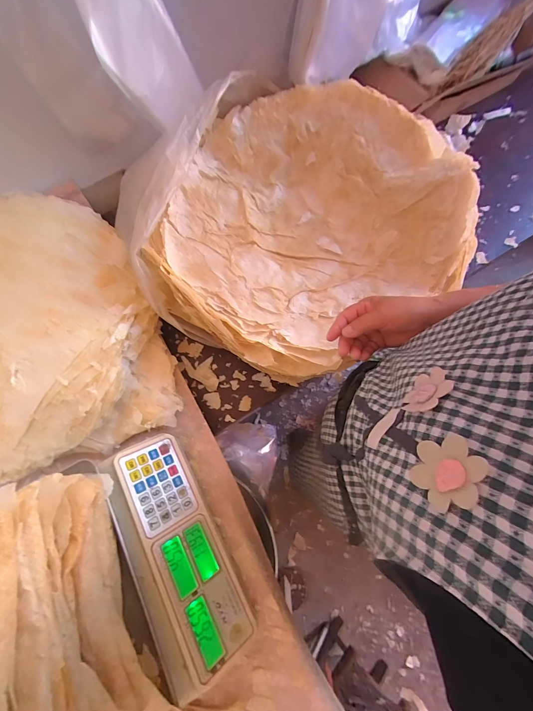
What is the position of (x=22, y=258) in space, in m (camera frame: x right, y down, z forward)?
(-0.467, -0.184, 0.549)

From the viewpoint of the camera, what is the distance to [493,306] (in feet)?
0.775

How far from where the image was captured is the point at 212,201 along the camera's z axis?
57.4 centimetres

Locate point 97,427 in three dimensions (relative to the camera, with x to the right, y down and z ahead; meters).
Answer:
(-0.283, 0.121, 0.481)

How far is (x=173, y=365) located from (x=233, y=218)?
30.8 cm

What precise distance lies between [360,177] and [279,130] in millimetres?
212

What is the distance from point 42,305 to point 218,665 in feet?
1.981

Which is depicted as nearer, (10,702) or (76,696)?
(10,702)

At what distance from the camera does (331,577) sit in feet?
3.592

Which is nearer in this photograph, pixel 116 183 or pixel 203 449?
pixel 203 449

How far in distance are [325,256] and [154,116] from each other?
442 millimetres

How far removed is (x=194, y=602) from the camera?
0.384 meters

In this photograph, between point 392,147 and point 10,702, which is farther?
point 392,147

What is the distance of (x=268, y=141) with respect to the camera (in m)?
0.618

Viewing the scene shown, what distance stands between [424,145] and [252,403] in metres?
0.570

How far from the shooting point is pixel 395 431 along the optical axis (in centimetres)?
22.9

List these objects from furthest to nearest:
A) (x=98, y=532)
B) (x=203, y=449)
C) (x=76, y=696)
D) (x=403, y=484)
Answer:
(x=203, y=449) → (x=98, y=532) → (x=76, y=696) → (x=403, y=484)

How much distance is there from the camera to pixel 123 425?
0.491m

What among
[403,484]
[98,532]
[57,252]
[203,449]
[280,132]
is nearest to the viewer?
[403,484]

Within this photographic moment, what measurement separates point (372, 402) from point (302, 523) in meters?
1.064

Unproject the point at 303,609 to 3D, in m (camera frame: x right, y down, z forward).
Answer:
(0.137, 0.940, 1.063)

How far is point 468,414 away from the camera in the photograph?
7.18 inches

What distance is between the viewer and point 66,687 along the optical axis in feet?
0.808
